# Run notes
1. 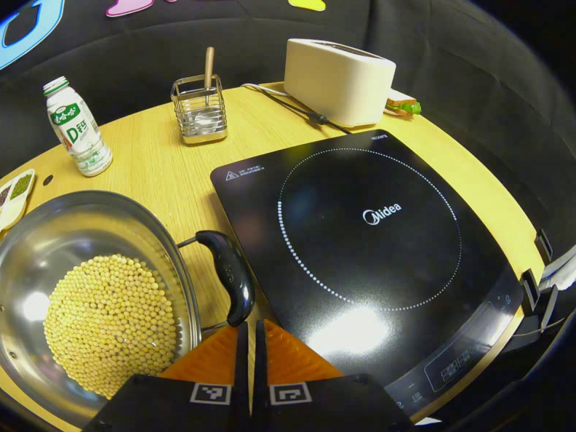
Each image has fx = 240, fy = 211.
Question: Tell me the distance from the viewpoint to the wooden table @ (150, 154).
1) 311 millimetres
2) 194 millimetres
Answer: 1

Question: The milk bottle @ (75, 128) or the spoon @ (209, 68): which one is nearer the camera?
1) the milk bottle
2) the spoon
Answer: 1

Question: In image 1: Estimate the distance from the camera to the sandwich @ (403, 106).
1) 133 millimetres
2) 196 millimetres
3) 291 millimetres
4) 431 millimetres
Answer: 4

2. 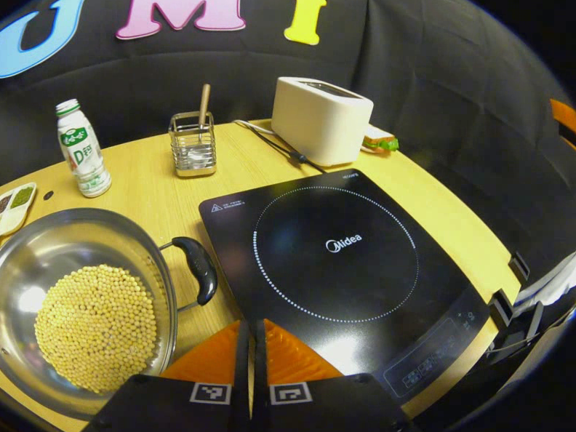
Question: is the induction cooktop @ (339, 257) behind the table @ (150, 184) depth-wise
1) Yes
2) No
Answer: 2

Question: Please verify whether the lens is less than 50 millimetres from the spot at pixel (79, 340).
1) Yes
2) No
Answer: 2

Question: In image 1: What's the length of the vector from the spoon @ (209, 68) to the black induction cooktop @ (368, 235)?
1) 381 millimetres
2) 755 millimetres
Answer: 1

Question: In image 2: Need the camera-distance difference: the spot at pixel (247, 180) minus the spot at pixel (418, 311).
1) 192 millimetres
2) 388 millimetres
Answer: 1

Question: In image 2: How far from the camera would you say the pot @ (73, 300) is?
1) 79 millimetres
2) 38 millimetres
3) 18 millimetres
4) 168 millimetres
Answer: 4

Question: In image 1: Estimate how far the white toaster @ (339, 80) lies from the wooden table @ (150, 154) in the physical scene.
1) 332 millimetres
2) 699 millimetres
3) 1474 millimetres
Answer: 1

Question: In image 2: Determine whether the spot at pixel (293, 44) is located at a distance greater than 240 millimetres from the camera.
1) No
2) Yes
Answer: 2

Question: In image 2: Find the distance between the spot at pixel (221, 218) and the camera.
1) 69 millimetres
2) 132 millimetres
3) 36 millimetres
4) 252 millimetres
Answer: 4

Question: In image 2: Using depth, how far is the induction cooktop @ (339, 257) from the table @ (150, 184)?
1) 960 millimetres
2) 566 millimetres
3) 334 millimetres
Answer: 3

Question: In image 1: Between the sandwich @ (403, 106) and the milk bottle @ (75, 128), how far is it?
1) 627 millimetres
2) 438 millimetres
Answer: 1

